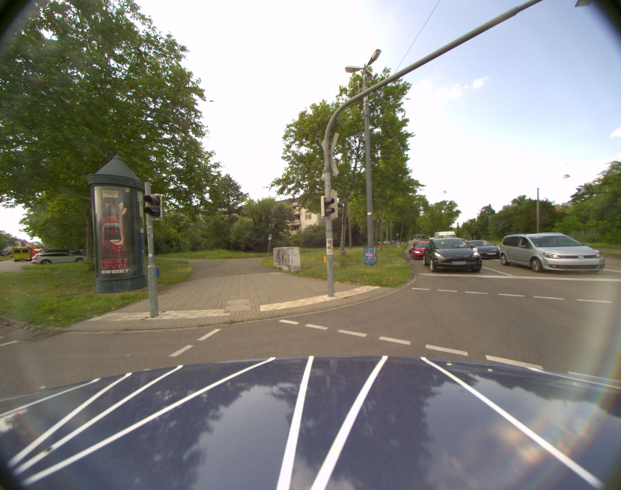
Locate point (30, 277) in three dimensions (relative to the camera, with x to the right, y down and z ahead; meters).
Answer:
(-17.06, 1.82, 13.22)

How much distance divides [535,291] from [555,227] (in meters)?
57.9

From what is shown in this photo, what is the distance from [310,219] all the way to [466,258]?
1856 inches

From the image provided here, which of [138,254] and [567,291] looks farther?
[138,254]

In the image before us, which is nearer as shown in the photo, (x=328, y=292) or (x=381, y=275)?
(x=328, y=292)

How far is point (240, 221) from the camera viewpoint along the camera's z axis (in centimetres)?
3311

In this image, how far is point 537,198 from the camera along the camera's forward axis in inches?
1787

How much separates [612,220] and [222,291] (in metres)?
36.6

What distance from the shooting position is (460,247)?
454 inches

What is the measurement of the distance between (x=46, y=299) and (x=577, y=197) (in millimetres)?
81632

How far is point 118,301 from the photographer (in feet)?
23.0

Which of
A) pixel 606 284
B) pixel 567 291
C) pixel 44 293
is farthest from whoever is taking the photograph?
pixel 44 293

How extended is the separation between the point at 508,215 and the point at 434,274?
207 feet

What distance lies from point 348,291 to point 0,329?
8837mm

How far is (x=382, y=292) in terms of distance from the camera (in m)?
7.21

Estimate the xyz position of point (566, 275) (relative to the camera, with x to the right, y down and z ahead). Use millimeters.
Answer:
(9921, 1112, 8507)

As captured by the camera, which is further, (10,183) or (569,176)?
(569,176)

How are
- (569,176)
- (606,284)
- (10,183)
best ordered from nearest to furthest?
(606,284), (10,183), (569,176)

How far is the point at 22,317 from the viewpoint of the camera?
5561 mm

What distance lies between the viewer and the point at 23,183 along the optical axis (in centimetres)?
1538

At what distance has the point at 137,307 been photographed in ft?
22.3

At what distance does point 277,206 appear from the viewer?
108 ft

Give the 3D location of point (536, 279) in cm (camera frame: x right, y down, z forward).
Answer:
(845, 120, 820)
